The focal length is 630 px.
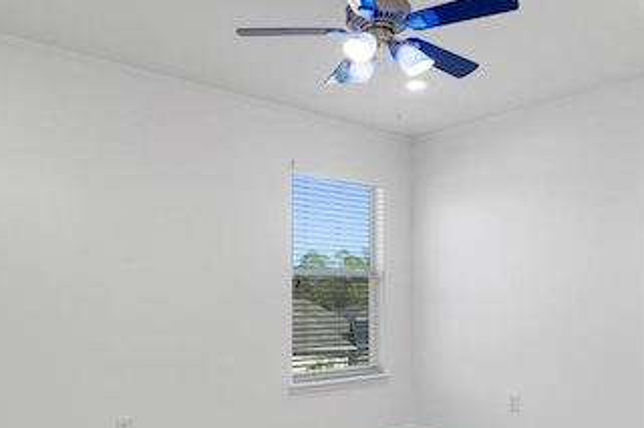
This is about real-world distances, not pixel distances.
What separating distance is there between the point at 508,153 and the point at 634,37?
4.80 ft

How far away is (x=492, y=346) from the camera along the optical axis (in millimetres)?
4758

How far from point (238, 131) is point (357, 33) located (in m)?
2.03

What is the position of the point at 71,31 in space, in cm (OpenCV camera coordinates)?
(-132, -95, 356)

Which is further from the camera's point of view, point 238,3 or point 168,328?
point 168,328

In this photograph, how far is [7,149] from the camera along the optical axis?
3.56 meters

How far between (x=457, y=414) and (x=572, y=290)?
4.68ft

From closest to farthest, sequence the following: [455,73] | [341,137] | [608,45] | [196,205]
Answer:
[455,73] → [608,45] → [196,205] → [341,137]

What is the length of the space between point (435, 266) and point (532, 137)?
1.30 metres

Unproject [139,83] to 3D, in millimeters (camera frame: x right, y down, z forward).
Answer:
(-1121, -788, 4100)

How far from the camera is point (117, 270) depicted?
3871 millimetres

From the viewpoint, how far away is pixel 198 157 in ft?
14.2

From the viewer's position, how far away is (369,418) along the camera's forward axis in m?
5.02

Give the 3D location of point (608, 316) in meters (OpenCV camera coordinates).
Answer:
(1.92, 0.69, 4.09)

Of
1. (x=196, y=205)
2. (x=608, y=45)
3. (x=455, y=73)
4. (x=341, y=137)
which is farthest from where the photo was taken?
(x=341, y=137)

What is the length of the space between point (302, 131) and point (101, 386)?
2.35 m

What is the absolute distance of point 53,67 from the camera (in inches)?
149

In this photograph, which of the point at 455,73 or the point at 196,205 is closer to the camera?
the point at 455,73

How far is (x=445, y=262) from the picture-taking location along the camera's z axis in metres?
5.21

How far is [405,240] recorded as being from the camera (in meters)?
5.50

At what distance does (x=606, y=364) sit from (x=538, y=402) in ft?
1.95

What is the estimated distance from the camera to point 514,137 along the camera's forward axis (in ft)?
15.8
